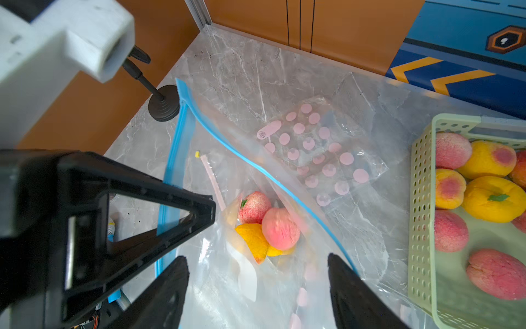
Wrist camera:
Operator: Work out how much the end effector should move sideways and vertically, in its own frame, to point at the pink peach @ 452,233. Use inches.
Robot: right by 11.1; down by 4.7
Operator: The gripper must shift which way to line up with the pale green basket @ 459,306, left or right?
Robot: right
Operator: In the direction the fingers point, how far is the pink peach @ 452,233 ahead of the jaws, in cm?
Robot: 13.6
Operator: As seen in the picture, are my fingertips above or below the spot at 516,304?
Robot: above
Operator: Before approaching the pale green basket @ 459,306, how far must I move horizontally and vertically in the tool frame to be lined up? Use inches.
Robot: right by 12.3; down by 9.0
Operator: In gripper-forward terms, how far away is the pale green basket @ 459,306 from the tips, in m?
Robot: 0.102
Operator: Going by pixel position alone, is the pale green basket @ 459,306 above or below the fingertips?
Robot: below
